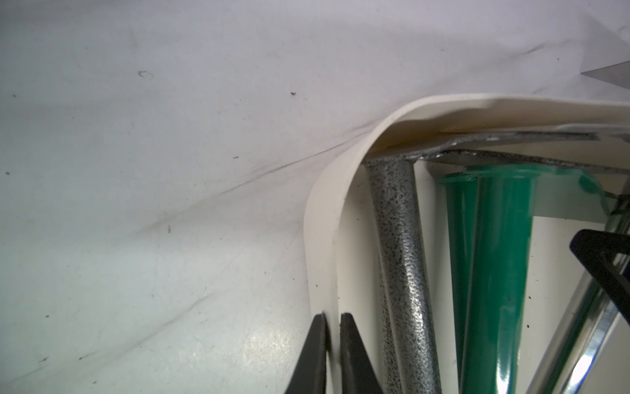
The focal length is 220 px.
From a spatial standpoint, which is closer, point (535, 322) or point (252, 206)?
point (252, 206)

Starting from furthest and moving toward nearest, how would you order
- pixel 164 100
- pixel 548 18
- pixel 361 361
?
pixel 548 18
pixel 164 100
pixel 361 361

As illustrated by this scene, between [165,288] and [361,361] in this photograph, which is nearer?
[361,361]

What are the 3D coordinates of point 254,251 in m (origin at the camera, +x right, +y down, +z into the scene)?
(-0.044, 0.031, 0.138)

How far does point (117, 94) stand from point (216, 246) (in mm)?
89

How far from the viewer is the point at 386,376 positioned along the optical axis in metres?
0.149

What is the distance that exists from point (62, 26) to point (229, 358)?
18.5cm

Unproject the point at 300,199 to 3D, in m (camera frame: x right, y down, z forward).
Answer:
(-0.016, 0.001, 0.146)

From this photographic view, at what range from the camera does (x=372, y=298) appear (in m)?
0.164

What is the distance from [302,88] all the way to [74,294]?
6.37 inches

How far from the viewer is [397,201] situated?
102mm

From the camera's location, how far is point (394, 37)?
16.1 centimetres

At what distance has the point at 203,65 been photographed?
124 millimetres

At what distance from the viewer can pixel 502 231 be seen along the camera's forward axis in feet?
0.353

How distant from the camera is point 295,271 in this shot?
0.147 meters

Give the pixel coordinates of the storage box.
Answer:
(320, 210)

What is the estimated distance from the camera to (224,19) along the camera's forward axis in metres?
0.127

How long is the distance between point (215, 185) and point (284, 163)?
42 mm
